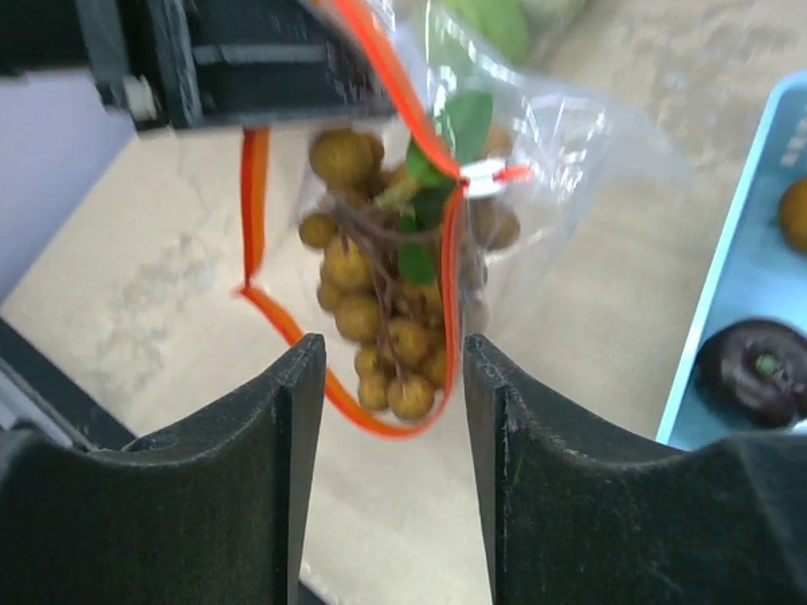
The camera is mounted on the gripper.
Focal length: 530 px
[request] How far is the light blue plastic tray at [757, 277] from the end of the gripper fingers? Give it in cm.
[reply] about 29.5 cm
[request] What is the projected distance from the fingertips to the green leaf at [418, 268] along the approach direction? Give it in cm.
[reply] about 6.3 cm
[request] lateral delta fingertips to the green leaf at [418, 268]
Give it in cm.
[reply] right by 0.9 cm
